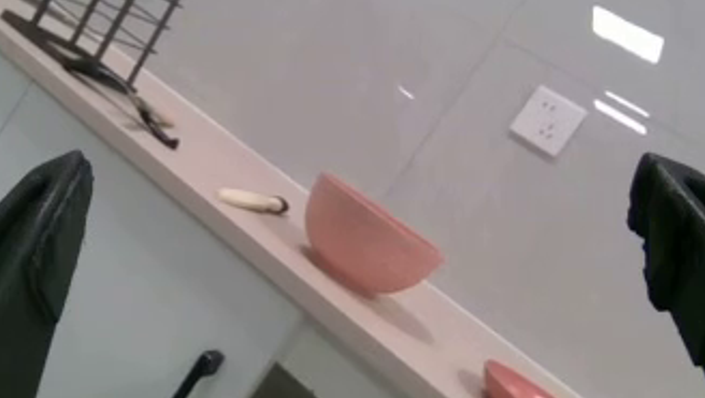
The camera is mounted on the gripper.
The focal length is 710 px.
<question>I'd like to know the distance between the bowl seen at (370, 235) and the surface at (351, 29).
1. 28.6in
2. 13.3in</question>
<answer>1.</answer>
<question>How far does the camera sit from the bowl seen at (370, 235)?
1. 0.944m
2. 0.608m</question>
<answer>2.</answer>
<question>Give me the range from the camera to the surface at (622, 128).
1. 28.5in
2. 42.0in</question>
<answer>2.</answer>
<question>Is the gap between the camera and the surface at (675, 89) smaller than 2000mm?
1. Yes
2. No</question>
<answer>1.</answer>
